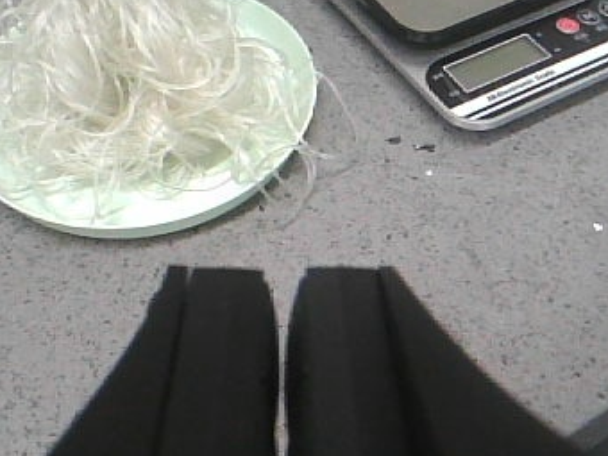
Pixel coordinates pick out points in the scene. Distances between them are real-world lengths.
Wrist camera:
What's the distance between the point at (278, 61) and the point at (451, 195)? ~11.7 cm.
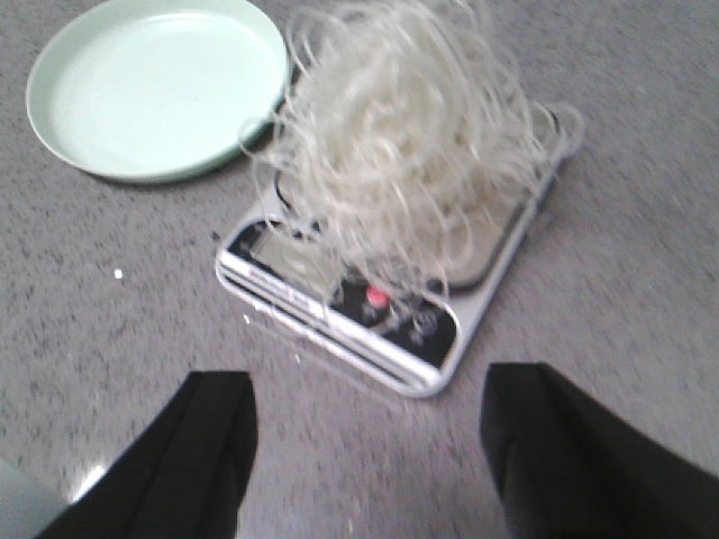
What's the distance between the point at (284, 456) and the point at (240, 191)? ~17.3 cm.
